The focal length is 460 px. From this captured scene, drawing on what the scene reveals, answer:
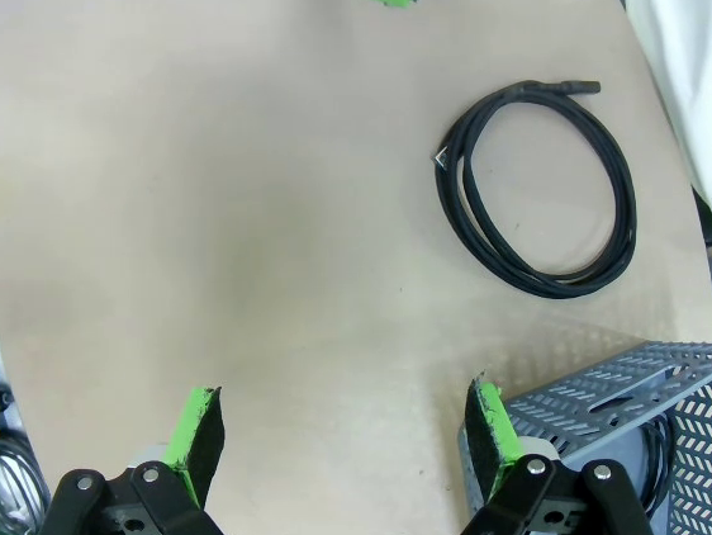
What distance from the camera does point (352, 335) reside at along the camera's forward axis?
0.299 metres

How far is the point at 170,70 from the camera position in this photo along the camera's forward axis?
28.8cm

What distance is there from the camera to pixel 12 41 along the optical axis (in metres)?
0.269

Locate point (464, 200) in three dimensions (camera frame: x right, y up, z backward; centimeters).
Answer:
(7.5, 4.6, -31.1)

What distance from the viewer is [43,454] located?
0.264 metres

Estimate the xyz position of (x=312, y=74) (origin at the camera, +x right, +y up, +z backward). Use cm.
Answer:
(-3.0, 13.6, -30.1)

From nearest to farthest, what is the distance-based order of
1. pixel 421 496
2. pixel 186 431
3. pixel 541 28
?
1. pixel 186 431
2. pixel 421 496
3. pixel 541 28

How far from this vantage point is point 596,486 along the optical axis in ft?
0.257

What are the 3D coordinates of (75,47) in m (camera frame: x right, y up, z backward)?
(-0.215, 0.170, -0.277)

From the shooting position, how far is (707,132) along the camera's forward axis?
315mm

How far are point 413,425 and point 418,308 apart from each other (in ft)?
0.266

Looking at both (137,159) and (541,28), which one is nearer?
(137,159)

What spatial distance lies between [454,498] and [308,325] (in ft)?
0.554

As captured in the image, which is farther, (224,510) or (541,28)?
(541,28)

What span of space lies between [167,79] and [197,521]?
0.299 meters

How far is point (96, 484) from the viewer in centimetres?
7.9

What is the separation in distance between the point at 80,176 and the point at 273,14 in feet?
0.596

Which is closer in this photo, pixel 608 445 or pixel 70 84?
pixel 70 84

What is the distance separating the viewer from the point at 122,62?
283 mm

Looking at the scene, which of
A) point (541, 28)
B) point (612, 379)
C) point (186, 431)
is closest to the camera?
point (186, 431)

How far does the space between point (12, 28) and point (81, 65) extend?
0.098 meters

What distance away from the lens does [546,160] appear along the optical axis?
1.061 ft
